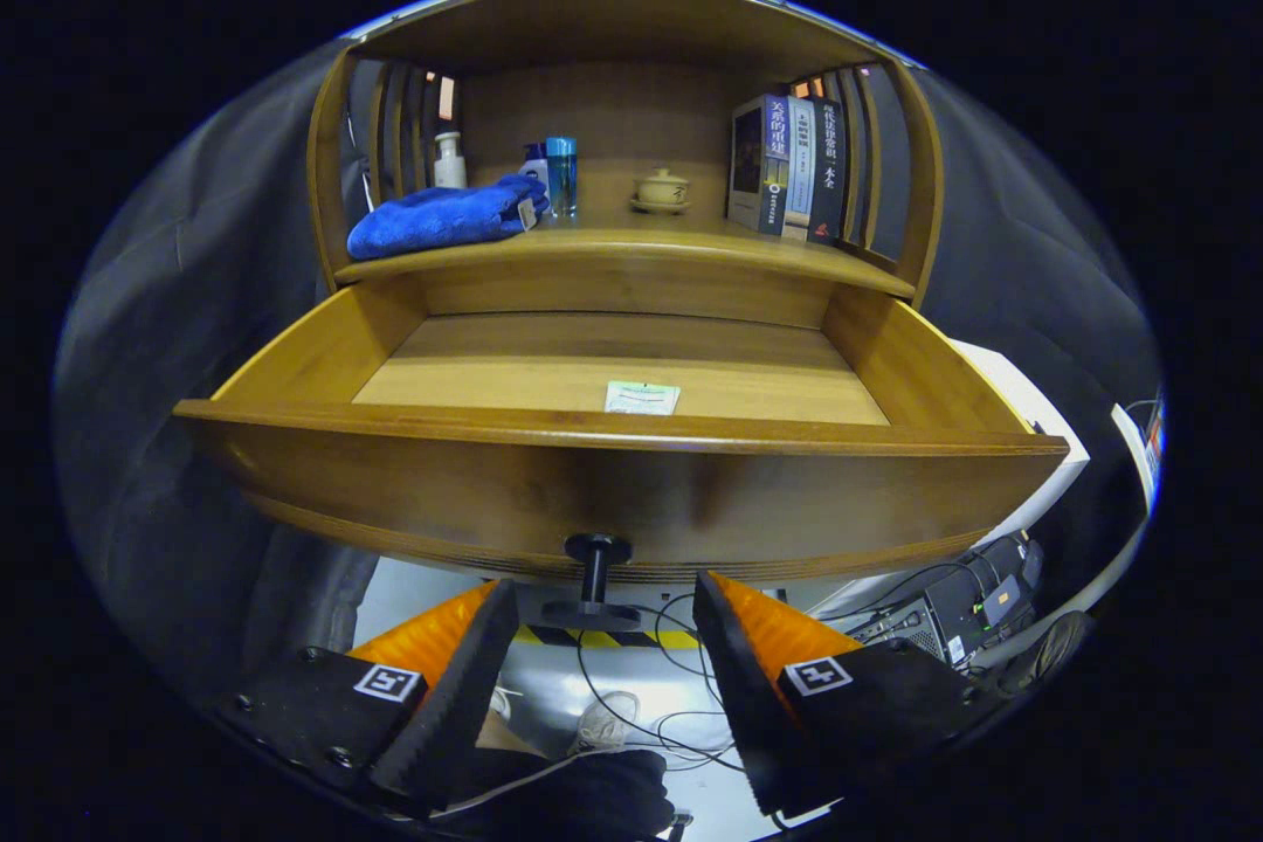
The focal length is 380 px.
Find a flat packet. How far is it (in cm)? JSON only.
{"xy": [642, 398], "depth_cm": 28.5}
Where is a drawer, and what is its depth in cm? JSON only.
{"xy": [619, 439], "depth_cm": 11.0}
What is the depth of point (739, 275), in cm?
35.2
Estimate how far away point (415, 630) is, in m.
0.09
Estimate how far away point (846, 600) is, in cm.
62.2
